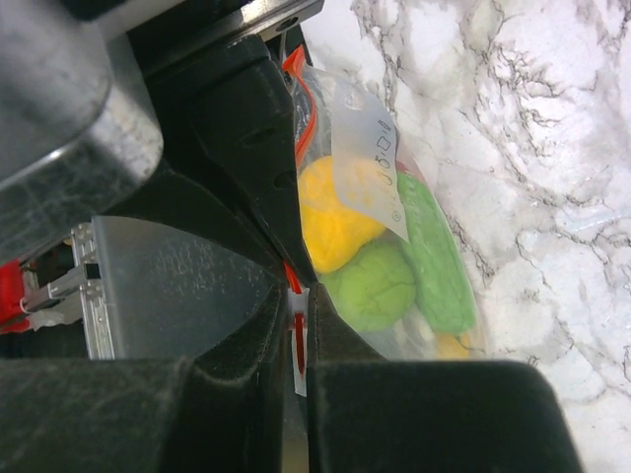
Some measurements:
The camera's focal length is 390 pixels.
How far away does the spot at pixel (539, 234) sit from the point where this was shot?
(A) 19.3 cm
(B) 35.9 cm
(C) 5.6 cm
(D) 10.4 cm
B
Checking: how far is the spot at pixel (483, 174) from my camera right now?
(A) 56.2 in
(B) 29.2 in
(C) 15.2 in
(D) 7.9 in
C
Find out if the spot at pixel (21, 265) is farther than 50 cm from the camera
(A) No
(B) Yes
B
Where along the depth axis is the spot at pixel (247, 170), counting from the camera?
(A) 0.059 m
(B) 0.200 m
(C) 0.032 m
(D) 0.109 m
D
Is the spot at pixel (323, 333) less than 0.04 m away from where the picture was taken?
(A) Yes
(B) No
B
